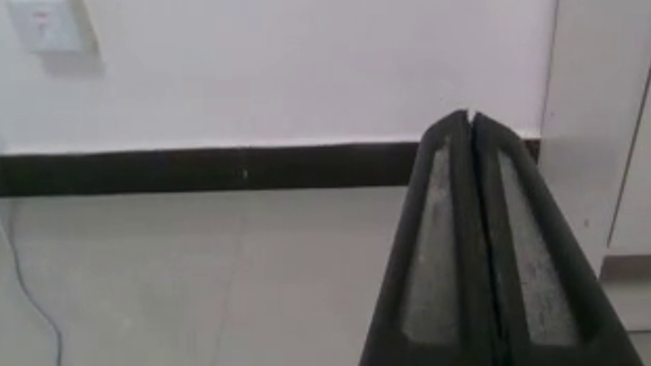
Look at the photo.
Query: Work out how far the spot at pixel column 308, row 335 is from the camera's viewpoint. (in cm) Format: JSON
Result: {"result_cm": 66.4}
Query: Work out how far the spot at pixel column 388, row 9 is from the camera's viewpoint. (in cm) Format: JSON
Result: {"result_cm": 65.1}
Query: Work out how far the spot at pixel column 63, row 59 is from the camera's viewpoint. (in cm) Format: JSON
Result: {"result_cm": 69.7}
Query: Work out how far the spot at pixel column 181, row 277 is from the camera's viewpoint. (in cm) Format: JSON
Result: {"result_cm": 71.9}
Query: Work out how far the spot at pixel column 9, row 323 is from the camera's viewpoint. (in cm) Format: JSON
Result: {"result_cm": 70.1}
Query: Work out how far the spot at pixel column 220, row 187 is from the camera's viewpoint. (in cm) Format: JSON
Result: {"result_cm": 77.9}
